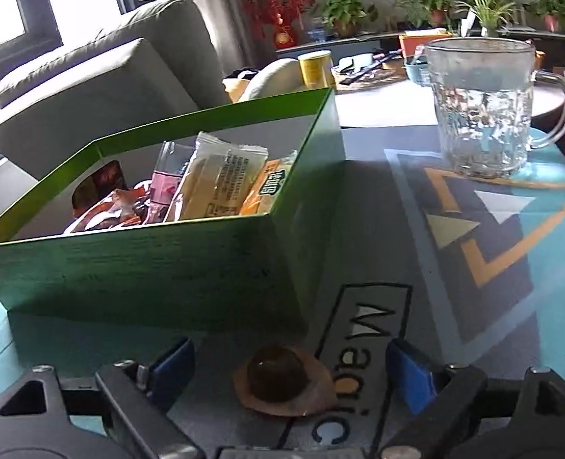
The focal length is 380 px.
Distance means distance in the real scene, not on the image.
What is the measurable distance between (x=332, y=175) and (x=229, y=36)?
2270 mm

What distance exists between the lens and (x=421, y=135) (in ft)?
1.153

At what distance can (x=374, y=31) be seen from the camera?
2.145 m

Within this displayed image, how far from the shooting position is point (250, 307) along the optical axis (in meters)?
0.174

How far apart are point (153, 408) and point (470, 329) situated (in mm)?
142

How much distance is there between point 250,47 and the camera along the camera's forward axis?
92.94 inches

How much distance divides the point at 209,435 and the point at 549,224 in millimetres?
228

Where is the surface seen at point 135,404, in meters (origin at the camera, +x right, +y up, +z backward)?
(-0.032, -0.037, -0.072)

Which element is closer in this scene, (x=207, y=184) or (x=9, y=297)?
(x=207, y=184)

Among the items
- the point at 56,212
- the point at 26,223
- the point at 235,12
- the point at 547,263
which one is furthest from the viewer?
the point at 235,12

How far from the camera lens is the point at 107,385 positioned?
0.256 feet

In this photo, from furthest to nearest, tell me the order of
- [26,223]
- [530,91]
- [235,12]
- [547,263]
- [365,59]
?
1. [235,12]
2. [365,59]
3. [26,223]
4. [530,91]
5. [547,263]

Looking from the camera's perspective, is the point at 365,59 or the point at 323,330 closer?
the point at 323,330

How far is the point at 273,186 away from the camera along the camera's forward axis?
0.210m

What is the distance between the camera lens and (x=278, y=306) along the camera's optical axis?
0.169 metres

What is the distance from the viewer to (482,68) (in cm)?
21.4

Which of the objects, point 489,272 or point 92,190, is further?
point 92,190

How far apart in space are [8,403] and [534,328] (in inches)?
7.75

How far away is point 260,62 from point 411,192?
97.33 inches

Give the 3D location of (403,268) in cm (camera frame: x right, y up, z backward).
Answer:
(6.7, -2.1, -20.1)

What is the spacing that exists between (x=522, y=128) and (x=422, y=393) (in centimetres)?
22.4

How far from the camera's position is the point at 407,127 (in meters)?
0.376

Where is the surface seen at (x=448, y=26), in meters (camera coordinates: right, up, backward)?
(0.976, 1.231, -1.878)
